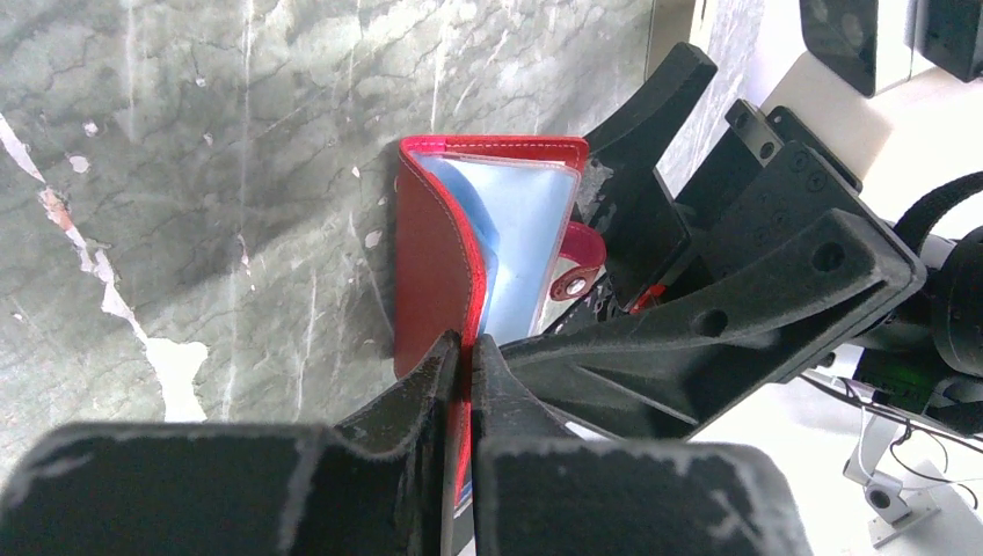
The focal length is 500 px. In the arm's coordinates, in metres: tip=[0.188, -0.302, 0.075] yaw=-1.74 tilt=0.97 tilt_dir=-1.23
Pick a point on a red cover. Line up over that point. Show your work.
Red cover: at (438, 255)
Going straight down, the gripper lands at: (327, 273)
Error right in the picture ≈ 0.015 m
Error up in the picture ≈ 0.015 m
Picture right, in the arm's axes = (cos(yaw), sin(yaw)) = (cos(-1.74), sin(-1.74)) = (-0.168, -0.986)
Picture up, in the arm's axes = (-sin(yaw), cos(yaw)) = (0.986, -0.168)
Move = error right * picture right + error up * picture up = 0.015 * (-0.168, -0.986) + 0.015 * (0.986, -0.168) = (0.012, -0.017) m
Goal = tip + move = (0.188, -0.302) + (0.012, -0.017) = (0.200, -0.319) m
Distance to move = sqrt(0.012^2 + (-0.017)^2) = 0.021 m
Lined up to begin with (within 0.02 m)? 0.021 >= 0.02, so no
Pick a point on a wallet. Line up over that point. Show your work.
Wallet: at (486, 188)
Going straight down, the gripper lands at: (327, 273)
Error right in the picture ≈ 0.041 m
Error up in the picture ≈ 0.031 m
Picture right, in the arm's axes = (cos(yaw), sin(yaw)) = (cos(-1.74), sin(-1.74)) = (-0.168, -0.986)
Picture up, in the arm's axes = (-sin(yaw), cos(yaw)) = (0.986, -0.168)
Move = error right * picture right + error up * picture up = 0.041 * (-0.168, -0.986) + 0.031 * (0.986, -0.168) = (0.024, -0.046) m
Goal = tip + move = (0.188, -0.302) + (0.024, -0.046) = (0.212, -0.348) m
Distance to move = sqrt(0.024^2 + (-0.046)^2) = 0.052 m
Lined up to begin with (within 0.02 m)? 0.052 >= 0.02, so no
